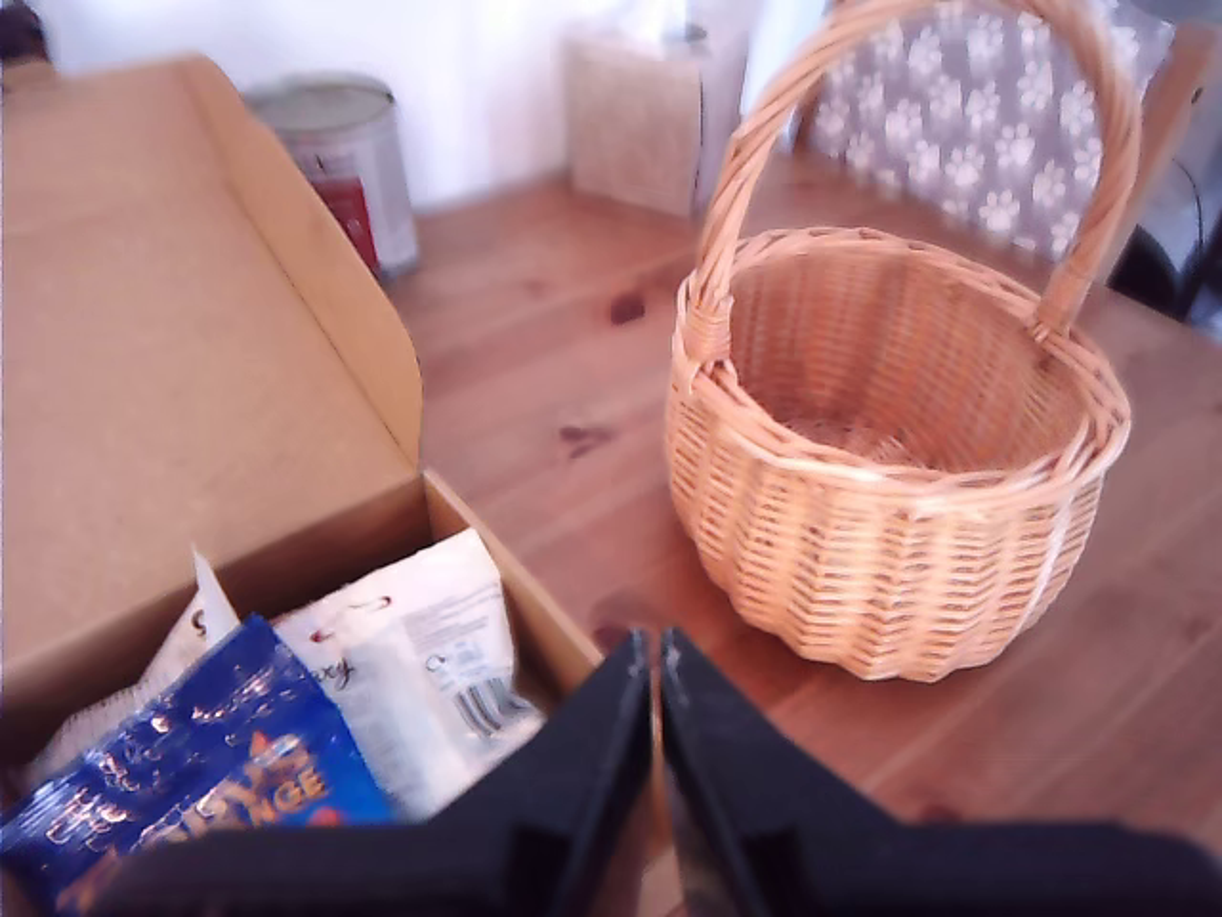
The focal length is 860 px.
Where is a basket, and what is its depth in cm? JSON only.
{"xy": [898, 425], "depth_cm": 49.2}
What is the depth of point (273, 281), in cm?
40.9
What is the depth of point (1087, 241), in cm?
36.3
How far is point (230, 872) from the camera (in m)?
0.055
